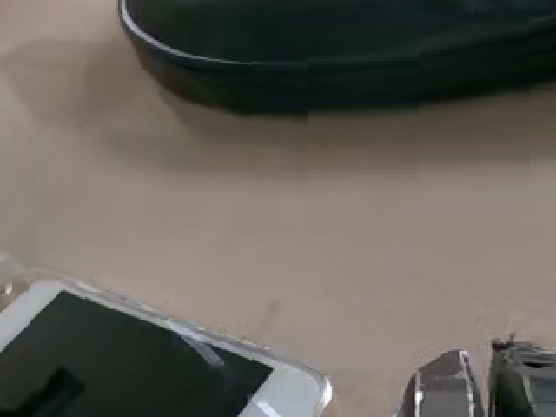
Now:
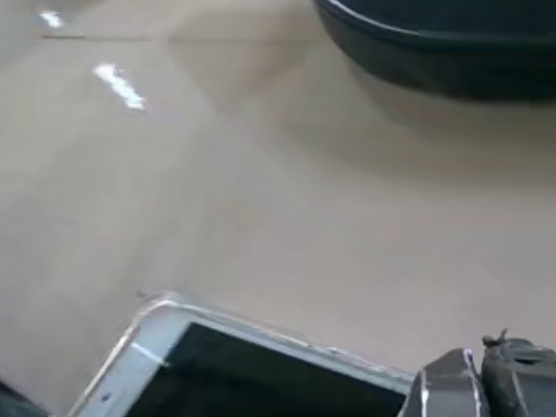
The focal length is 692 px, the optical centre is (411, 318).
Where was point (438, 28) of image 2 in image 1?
[217, 54]
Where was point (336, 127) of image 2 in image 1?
[140, 135]
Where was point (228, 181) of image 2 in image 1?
[43, 177]
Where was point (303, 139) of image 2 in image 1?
[112, 144]
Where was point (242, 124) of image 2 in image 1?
[60, 132]
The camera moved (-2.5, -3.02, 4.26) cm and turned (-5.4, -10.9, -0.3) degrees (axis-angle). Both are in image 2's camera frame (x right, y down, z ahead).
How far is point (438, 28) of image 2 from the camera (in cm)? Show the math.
Same point in image 1: (217, 54)
Lens distortion: small
Corrected for the turn = (217, 54) rotated by (5.4, 10.9, 0.3) degrees = (350, -14)
Disparity in x = 350 - 438 = -88 px
Pixels from centre = 350 - 411 = -61 px
Depth = (focal length × move right - pixels from centre × move ahead) / disparity = (692 × (-2.5) - (-61) × 4.26) / (-88) = (-1730 - (-259.86)) / (-88) = -1470.14 / (-88) = 16.7 cm
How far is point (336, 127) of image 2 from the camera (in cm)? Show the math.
Same point in image 1: (140, 135)
Lens distortion: small
Corrected for the turn = (140, 135) rotated by (5.4, 10.9, 0.3) degrees = (279, 74)
Disparity in x = 279 - 336 = -57 px
Pixels from centre = 279 - 411 = -132 px
Depth = (focal length × move right - pixels from centre × move ahead) / disparity = (692 × (-2.5) - (-132) × 4.26) / (-57) = (-1730 - (-562.32)) / (-57) = -1167.68 / (-57) = 20.5 cm
